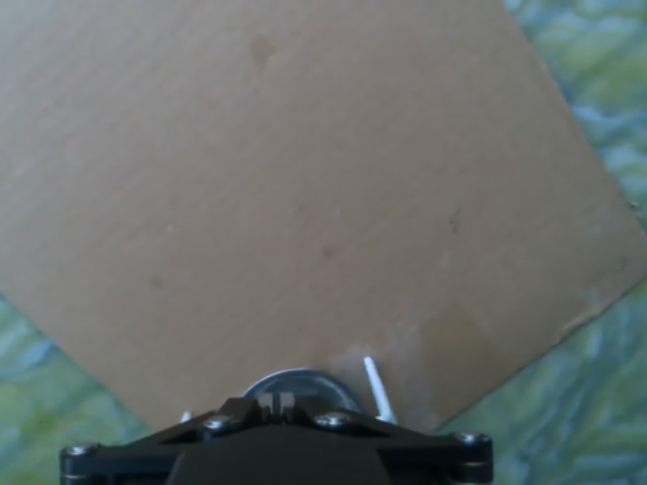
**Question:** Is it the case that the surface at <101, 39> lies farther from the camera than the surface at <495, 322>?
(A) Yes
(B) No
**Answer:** (B)

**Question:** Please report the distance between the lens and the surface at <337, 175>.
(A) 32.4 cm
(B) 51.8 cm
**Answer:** (A)

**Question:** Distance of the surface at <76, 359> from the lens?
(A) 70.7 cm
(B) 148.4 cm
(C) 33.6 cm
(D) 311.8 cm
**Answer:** (C)

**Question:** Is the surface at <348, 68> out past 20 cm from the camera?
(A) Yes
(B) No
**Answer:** (A)

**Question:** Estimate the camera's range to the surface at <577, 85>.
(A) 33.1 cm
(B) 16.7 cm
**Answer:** (A)

